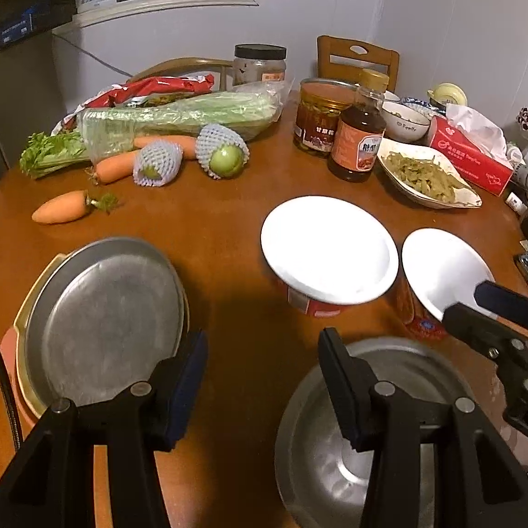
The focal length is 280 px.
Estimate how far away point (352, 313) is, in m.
0.23
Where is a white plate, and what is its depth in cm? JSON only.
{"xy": [322, 246], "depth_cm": 21.9}
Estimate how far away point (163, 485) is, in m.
0.14
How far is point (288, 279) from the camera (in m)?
0.19
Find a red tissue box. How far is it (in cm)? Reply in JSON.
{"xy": [476, 167], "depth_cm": 38.7}
